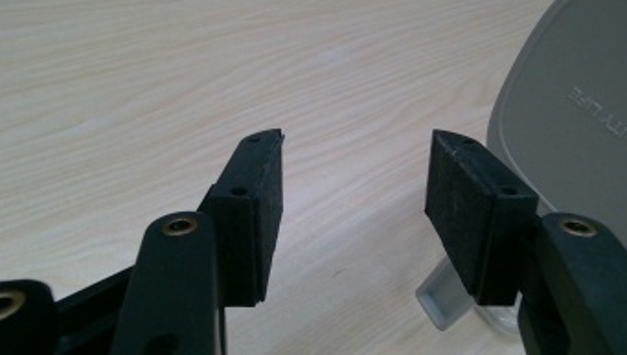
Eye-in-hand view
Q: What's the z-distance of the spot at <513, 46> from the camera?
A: I'd say 40.5 cm.
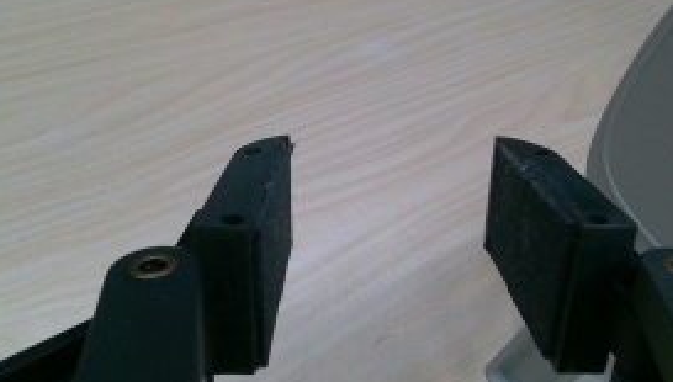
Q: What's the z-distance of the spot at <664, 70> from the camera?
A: I'd say 12.5 cm.
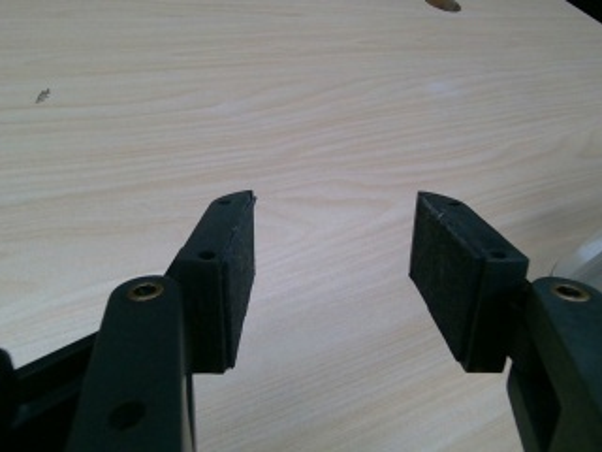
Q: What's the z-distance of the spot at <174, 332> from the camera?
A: I'd say 6.3 cm.
